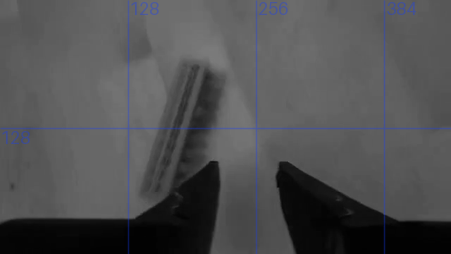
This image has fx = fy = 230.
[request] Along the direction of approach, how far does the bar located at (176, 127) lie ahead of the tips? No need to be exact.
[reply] Around 30 mm.
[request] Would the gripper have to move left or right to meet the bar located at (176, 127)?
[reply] Left.
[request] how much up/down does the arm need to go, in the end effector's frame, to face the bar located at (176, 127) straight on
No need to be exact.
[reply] 9 mm up.
